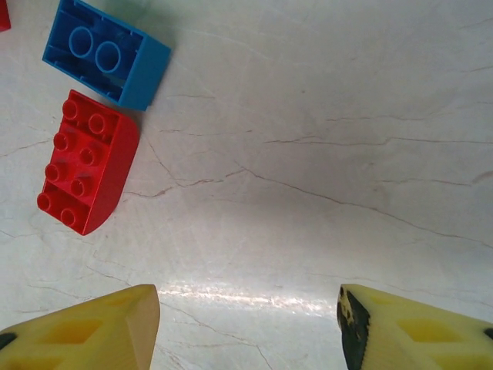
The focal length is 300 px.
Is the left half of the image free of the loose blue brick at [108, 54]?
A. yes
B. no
B
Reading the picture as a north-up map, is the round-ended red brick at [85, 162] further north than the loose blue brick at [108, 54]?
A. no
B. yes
A
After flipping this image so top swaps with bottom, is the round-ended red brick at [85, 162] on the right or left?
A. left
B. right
A
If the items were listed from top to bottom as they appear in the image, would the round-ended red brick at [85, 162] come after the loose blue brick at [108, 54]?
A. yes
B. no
A
